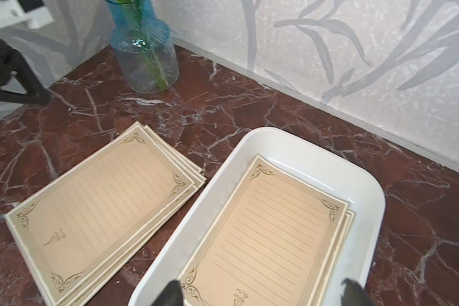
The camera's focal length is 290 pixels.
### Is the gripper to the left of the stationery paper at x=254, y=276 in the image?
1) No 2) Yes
1)

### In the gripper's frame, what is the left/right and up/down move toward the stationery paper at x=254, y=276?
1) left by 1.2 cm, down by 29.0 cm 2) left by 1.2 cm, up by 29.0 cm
1)

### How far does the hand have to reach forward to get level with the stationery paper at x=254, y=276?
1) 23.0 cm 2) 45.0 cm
1)

